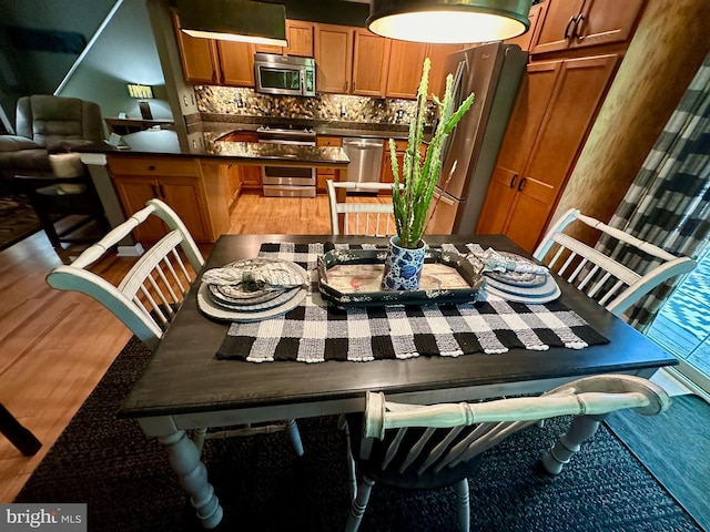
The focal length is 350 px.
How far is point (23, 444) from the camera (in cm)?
123.4
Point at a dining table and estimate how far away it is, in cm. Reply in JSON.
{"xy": [344, 386], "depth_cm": 76.5}
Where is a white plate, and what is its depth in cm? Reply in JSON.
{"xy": [244, 315], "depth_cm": 91.7}
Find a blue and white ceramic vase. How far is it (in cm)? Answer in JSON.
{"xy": [403, 266], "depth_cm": 97.7}
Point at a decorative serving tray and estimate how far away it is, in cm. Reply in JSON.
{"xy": [369, 269], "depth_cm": 114.4}
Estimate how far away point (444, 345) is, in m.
0.873
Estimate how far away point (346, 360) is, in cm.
82.5
